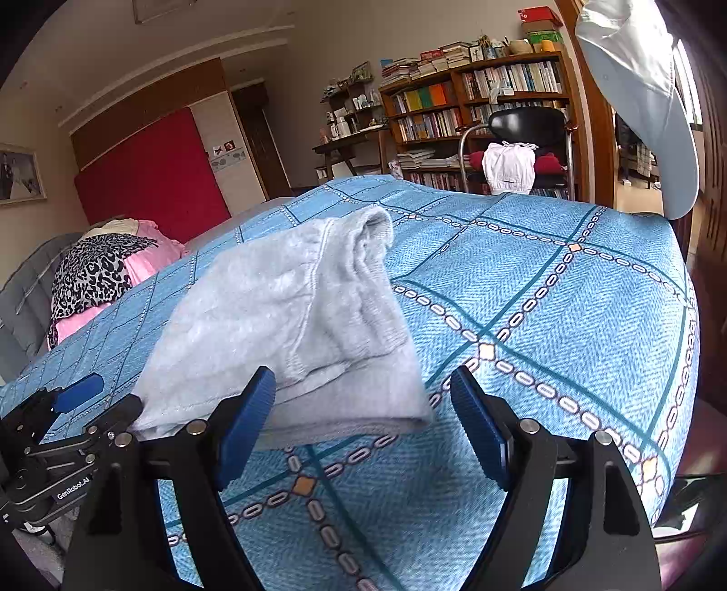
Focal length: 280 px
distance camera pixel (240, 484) Around 12.1 cm
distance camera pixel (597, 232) Around 18.0 cm
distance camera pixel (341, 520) Around 9.7 cm
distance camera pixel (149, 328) Around 39.0 cm
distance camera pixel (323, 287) Around 17.9 cm
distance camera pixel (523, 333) Around 15.4 cm
